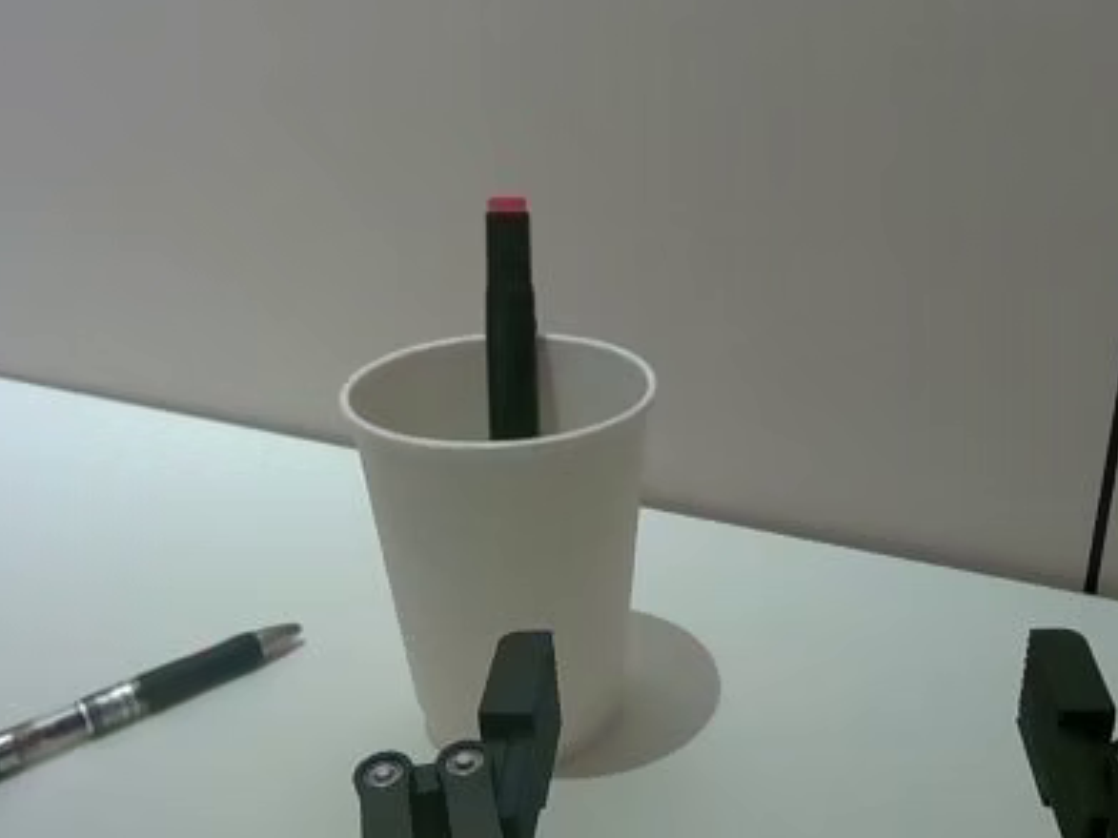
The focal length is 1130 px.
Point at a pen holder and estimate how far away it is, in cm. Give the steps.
Pixel: (507, 536)
Opposite edges: (378, 534), (632, 546)
Apparent size = √((632 - 378)² + (546 - 534)²) = 254 px
True size ≈ 7.0 cm
Depth = focal length × true size / apparent size = 1130 × 7.0 / 254 = 31.1 cm
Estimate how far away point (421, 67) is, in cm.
46.0
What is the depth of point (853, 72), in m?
0.397
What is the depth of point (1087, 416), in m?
0.412
